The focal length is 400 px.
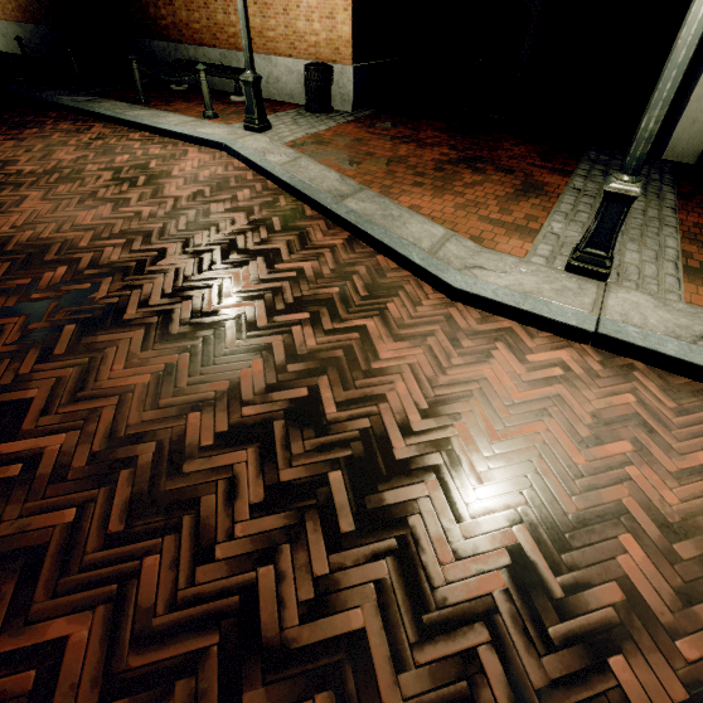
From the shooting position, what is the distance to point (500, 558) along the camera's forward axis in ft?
6.60

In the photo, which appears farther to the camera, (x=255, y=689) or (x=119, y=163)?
(x=119, y=163)

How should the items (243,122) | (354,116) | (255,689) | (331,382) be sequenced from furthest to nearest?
(354,116), (243,122), (331,382), (255,689)

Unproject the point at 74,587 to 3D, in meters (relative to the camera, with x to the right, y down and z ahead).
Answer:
(-1.25, 1.06, 1.94)

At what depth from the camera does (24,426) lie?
2.59 m

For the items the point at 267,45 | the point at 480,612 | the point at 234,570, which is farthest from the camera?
the point at 267,45

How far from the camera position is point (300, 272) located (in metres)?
3.96

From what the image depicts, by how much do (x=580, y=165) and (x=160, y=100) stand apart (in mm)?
8858

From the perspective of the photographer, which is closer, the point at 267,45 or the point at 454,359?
the point at 454,359

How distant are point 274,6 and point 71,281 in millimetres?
8135

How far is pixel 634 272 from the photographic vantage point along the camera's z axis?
3.79 m

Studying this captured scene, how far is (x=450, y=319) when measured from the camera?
3441mm

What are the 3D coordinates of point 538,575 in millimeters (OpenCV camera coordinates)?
(911, 1079, 1960)

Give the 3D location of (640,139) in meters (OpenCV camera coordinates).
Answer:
(2.29, -1.68, 3.00)

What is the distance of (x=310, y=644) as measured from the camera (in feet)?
5.83

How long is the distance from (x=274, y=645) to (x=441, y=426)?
144 centimetres

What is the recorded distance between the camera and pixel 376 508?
2.21m

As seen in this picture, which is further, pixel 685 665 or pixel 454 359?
pixel 454 359

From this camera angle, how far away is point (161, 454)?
8.05 ft

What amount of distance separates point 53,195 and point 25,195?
12.7 inches

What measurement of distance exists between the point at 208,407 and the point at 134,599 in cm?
109

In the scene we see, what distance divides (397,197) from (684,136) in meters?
5.69

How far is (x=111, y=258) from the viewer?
4.09 m
